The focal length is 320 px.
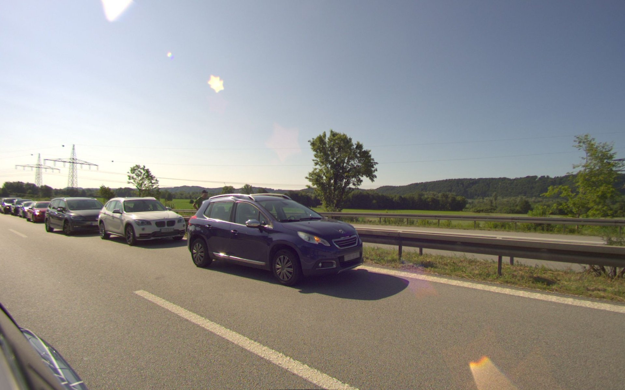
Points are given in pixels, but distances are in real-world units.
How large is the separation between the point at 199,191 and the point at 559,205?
21.0 m

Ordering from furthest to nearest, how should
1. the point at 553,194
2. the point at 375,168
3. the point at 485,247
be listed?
the point at 375,168, the point at 553,194, the point at 485,247

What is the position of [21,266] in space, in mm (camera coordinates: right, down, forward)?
(-6484, 1607, 7363)

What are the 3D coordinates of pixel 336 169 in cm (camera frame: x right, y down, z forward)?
(267, -225, 3015)

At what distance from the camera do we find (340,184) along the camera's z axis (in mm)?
30641

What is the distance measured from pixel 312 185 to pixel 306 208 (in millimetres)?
23939

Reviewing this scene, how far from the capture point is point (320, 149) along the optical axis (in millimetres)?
30256

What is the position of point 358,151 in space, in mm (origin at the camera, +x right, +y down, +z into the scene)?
(4826, -3913, 30784)

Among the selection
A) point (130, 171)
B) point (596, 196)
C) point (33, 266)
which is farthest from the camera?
point (130, 171)

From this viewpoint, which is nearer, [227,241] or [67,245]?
[227,241]

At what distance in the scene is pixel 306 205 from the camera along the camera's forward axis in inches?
279

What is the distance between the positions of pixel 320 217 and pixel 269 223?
1198 mm

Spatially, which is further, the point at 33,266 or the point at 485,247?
the point at 33,266

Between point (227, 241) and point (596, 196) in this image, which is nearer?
point (227, 241)

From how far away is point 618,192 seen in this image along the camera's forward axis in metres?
17.4

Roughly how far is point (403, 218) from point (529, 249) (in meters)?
15.7

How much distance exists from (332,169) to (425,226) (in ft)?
40.3

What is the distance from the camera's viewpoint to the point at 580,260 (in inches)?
194

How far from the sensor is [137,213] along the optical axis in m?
11.0

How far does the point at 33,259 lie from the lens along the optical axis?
821cm

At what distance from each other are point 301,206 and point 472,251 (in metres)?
3.37

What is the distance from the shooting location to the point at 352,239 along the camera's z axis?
555 cm

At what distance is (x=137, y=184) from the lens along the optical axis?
66065 millimetres
